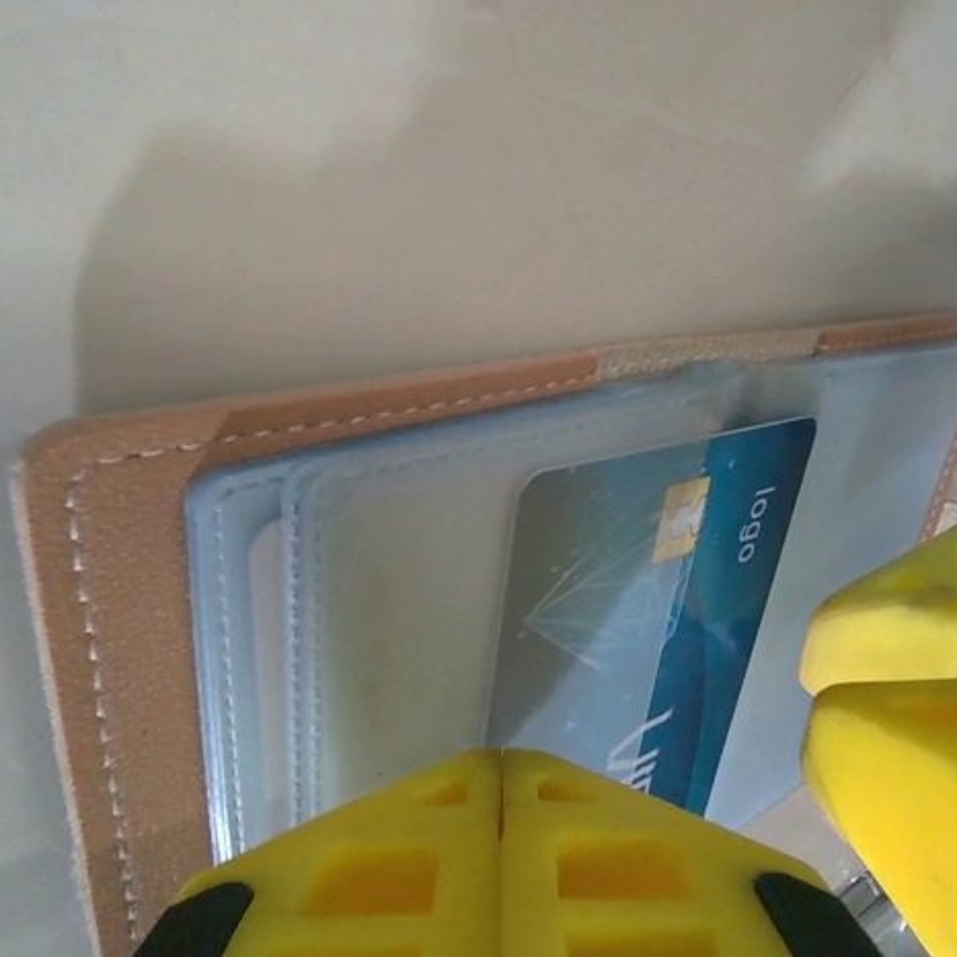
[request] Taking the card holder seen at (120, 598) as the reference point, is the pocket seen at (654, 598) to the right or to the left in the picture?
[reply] Right
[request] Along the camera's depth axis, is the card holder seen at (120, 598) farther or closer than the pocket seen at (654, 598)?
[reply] Closer
